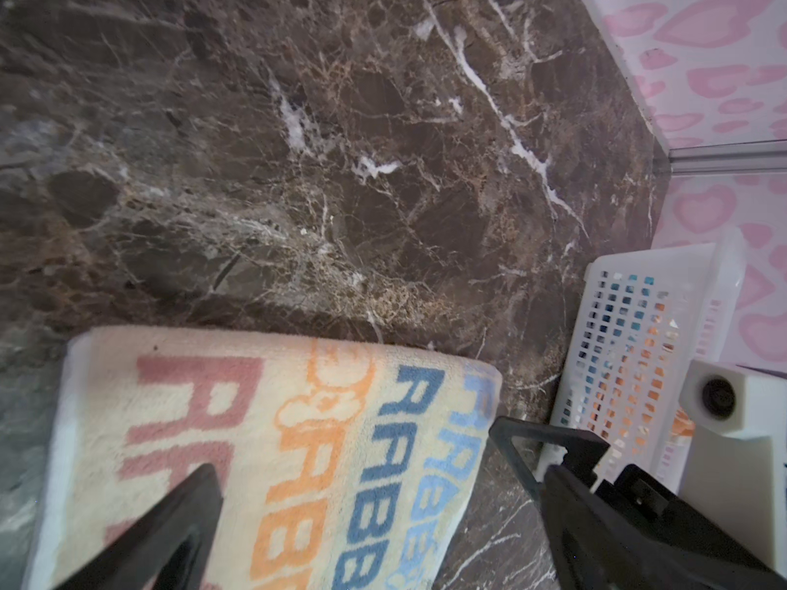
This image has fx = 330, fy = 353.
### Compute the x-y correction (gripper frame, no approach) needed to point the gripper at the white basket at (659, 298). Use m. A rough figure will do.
right: 0.26 meters, then down: 0.05 meters

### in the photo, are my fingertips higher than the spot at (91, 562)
yes

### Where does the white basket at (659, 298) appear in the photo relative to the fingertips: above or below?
above

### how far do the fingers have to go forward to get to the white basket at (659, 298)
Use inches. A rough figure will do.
8 inches

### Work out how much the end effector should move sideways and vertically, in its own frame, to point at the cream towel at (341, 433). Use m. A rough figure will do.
left: 0.02 meters, then down: 0.05 meters

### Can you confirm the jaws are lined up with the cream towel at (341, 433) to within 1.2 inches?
no

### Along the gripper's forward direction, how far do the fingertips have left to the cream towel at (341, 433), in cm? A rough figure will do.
7 centimeters

